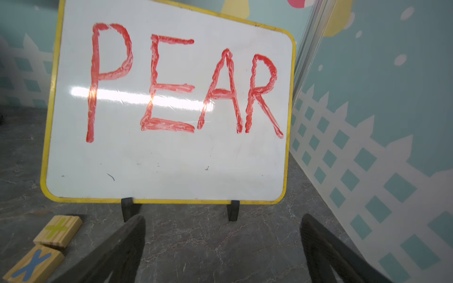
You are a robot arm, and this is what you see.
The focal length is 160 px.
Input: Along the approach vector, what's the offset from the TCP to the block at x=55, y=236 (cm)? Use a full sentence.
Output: The forward distance from the fingertips along the tool axis to the block at x=55, y=236 is 5.5 cm.
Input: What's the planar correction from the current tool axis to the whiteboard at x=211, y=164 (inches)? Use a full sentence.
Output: To line the gripper up with the whiteboard at x=211, y=164 in its own frame, it should move 0.8 in left and 2.4 in down.
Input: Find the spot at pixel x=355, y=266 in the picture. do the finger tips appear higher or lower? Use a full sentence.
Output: The finger tips are higher in the picture.
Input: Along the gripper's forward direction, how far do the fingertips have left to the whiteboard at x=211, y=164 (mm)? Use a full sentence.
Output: The axial distance from the jaws to the whiteboard at x=211, y=164 is 144 mm.
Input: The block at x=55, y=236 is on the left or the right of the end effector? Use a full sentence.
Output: Compared with the jaws, the block at x=55, y=236 is off to the left.
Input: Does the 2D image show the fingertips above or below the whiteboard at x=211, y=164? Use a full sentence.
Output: In the 2D image, the fingertips are below the whiteboard at x=211, y=164.
